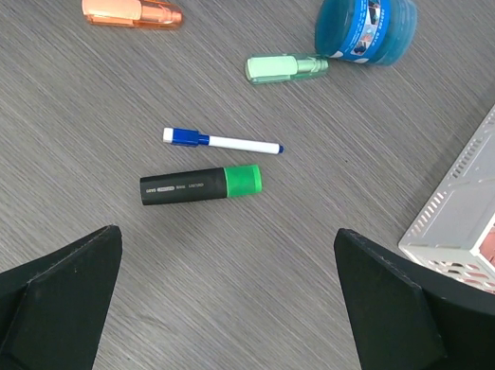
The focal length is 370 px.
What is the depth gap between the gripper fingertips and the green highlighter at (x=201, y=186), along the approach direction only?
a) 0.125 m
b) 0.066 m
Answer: a)
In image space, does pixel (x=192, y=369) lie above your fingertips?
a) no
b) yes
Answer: a)
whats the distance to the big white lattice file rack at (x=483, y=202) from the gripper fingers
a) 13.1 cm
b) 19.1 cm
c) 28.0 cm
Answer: c)
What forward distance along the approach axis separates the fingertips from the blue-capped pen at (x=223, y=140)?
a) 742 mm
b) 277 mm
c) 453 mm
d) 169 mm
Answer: d)
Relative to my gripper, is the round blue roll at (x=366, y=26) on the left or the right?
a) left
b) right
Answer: b)
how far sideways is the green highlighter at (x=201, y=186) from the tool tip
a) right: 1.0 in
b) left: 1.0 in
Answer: b)
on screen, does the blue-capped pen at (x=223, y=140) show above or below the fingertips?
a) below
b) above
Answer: b)
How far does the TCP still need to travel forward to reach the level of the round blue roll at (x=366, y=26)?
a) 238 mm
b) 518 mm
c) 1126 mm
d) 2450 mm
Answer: a)
